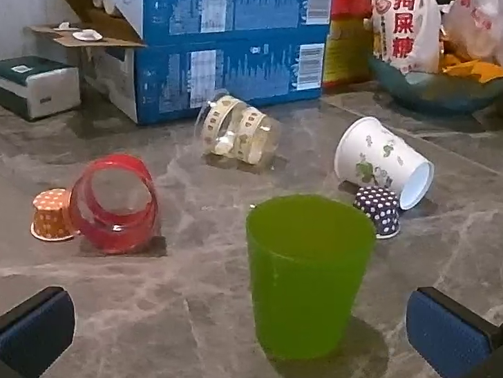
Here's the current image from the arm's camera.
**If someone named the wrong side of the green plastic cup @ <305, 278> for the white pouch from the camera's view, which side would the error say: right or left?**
left

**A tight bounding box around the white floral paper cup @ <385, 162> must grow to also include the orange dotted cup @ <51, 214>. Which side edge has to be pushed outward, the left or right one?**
left

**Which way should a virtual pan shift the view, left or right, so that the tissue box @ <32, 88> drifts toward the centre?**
left

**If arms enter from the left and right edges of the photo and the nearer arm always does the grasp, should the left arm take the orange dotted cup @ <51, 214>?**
yes

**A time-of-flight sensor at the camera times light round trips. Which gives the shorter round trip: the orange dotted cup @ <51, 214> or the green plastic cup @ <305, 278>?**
the green plastic cup

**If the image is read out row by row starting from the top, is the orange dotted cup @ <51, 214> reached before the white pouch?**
no

